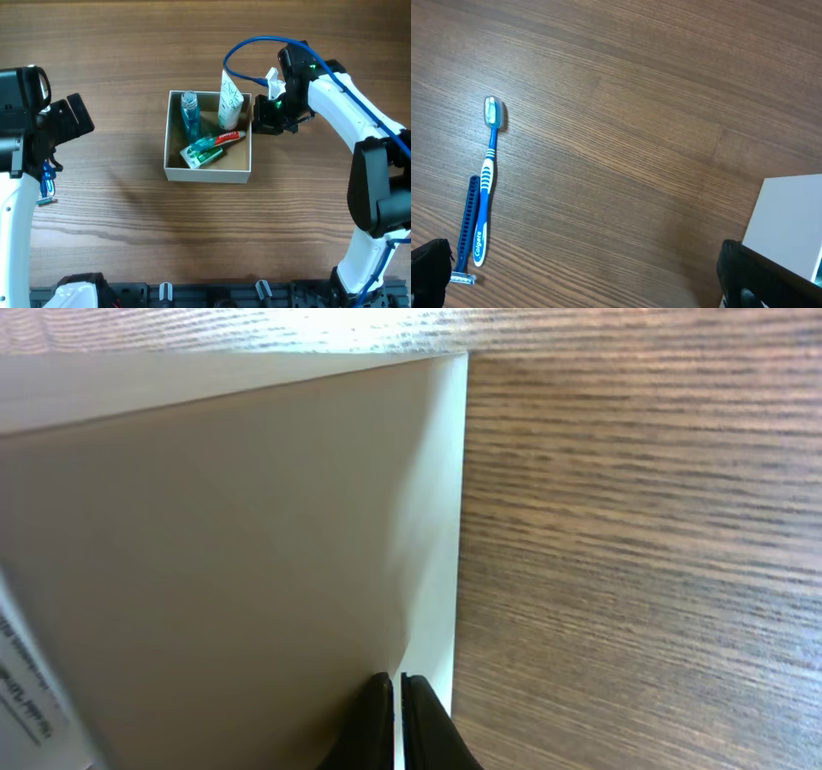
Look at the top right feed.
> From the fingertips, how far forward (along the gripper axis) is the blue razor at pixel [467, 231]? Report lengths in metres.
0.163 m
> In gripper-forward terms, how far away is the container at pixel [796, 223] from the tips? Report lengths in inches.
5.2 in
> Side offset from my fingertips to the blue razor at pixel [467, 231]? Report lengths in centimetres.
left by 12.8 cm
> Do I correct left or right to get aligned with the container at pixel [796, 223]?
right
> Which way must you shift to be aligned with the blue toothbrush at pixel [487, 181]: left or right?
left
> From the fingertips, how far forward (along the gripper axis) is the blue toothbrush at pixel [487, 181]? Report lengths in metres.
0.193 m
